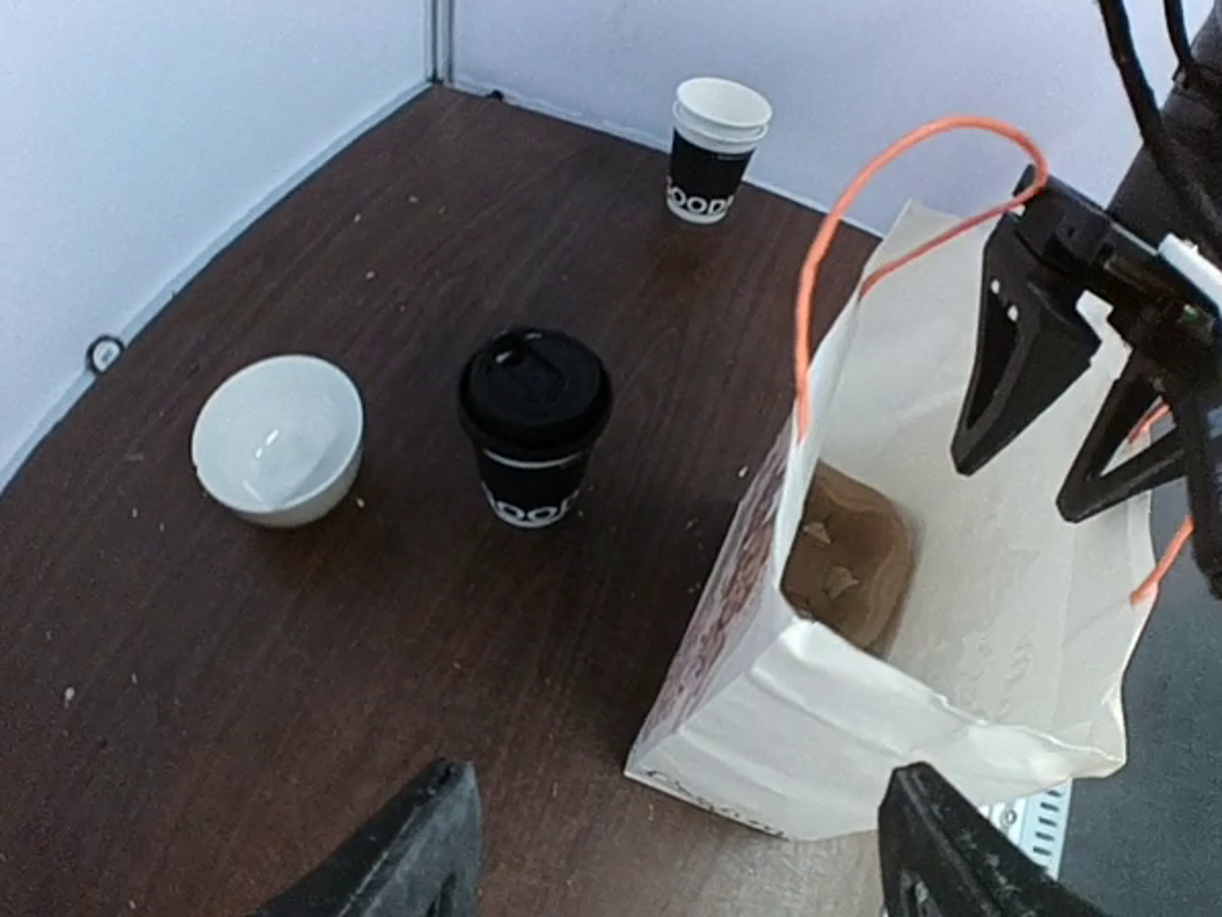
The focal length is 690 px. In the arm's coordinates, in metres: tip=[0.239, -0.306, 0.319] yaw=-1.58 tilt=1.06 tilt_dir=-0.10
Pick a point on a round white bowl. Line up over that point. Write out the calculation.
Round white bowl: at (279, 429)
Spot straight below the gripper: (593, 859)
Error right in the picture ≈ -0.237 m
Error up in the picture ≈ 0.243 m
Picture right, in the arm's axes = (cos(yaw), sin(yaw)) = (cos(-1.58), sin(-1.58)) = (-0.009, -1.000)
Picture up, in the arm's axes = (-sin(yaw), cos(yaw)) = (1.000, -0.009)
Move = error right * picture right + error up * picture up = -0.237 * (-0.009, -1.000) + 0.243 * (1.000, -0.009) = (0.245, 0.235) m
Goal = tip + move = (0.239, -0.306) + (0.245, 0.235) = (0.484, -0.071) m
Distance to move = sqrt(0.245^2 + 0.235^2) = 0.339 m
Lined up to begin with (within 0.02 m)? 0.339 >= 0.02, so no
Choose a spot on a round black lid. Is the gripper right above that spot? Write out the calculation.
Round black lid: at (536, 388)
Spot straight below the gripper: (593, 859)
Error right in the picture ≈ -0.051 m
Error up in the picture ≈ 0.227 m
Picture right, in the arm's axes = (cos(yaw), sin(yaw)) = (cos(-1.58), sin(-1.58)) = (-0.009, -1.000)
Picture up, in the arm's axes = (-sin(yaw), cos(yaw)) = (1.000, -0.009)
Move = error right * picture right + error up * picture up = -0.051 * (-0.009, -1.000) + 0.227 * (1.000, -0.009) = (0.227, 0.049) m
Goal = tip + move = (0.239, -0.306) + (0.227, 0.049) = (0.466, -0.257) m
Distance to move = sqrt(0.227^2 + 0.049^2) = 0.232 m
Lined up (within 0.02 m)? 0.232 >= 0.02, so no
